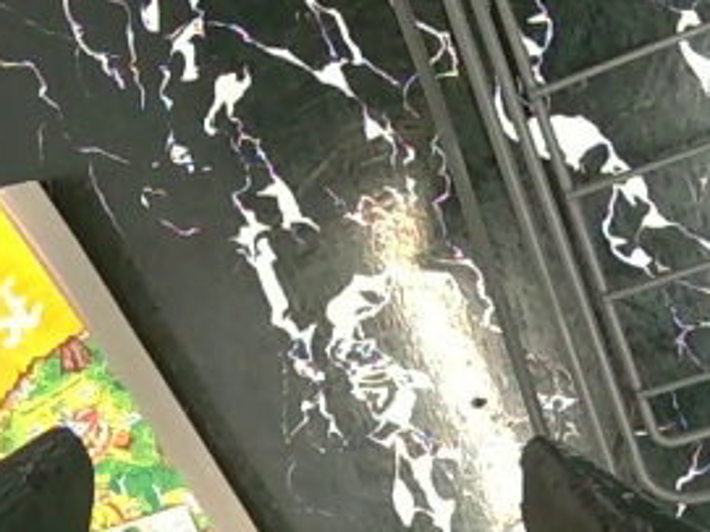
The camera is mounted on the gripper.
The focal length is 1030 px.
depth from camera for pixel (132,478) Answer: roughly 12.9 inches
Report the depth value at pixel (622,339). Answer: roughly 12.1 inches
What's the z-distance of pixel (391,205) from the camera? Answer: roughly 12.6 inches
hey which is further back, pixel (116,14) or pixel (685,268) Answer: pixel (116,14)
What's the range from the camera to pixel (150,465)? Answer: roughly 12.8 inches
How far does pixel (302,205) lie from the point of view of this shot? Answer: roughly 12.9 inches
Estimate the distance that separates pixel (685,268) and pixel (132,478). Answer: roughly 7.2 inches
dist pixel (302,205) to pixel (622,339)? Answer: roughly 4.2 inches
